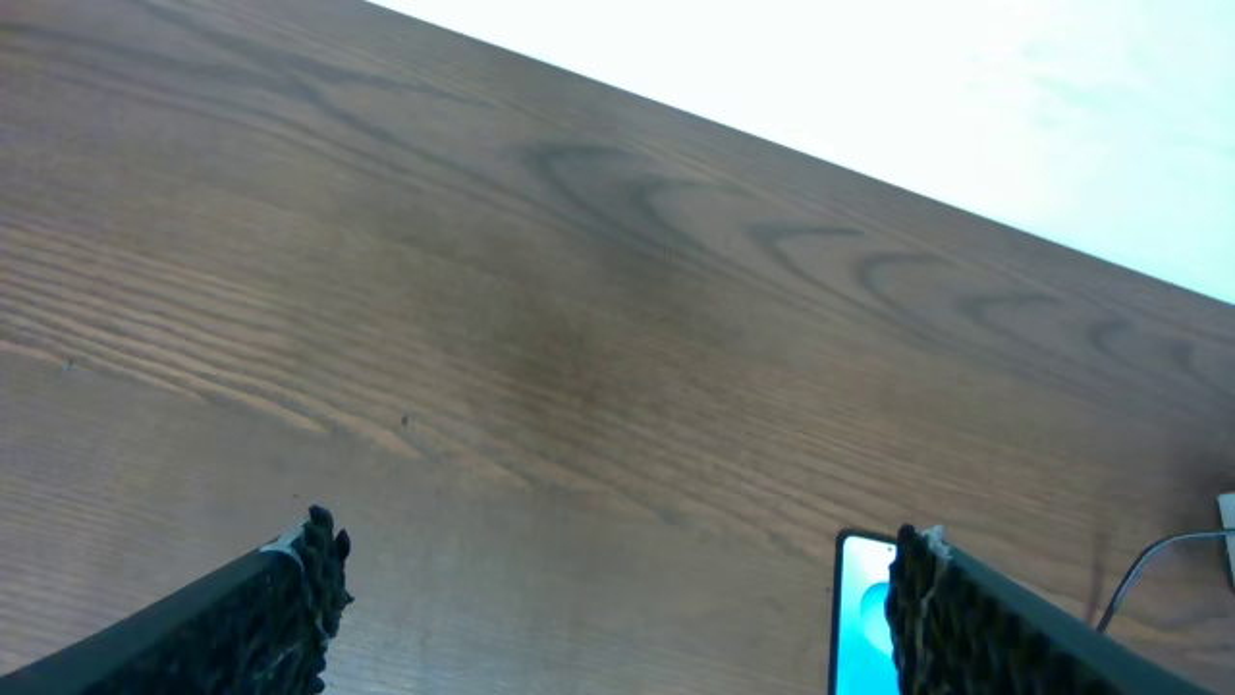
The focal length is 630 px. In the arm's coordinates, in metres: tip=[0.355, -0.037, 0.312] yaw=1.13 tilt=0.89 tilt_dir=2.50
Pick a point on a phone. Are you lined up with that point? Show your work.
Phone: at (863, 668)
Going straight down, the gripper lands at: (494, 603)
Error right in the image ≈ 0.243 m
Error up in the image ≈ -0.037 m
Image right, in the arm's axes = (cos(yaw), sin(yaw)) = (cos(1.13), sin(1.13)) = (0.427, 0.904)
Image up, in the arm's axes = (-sin(yaw), cos(yaw)) = (-0.904, 0.427)
Move = error right · image right + error up · image up = 0.243 · (0.427, 0.904) + (-0.037) · (-0.904, 0.427) = (0.137, 0.204) m
New position = tip + move = (0.355, -0.037) + (0.137, 0.204) = (0.492, 0.167) m
Distance to move = √(0.137² + 0.204²) = 0.246 m
Lined up (within 0.02 m)? 0.246 ≥ 0.02, so no
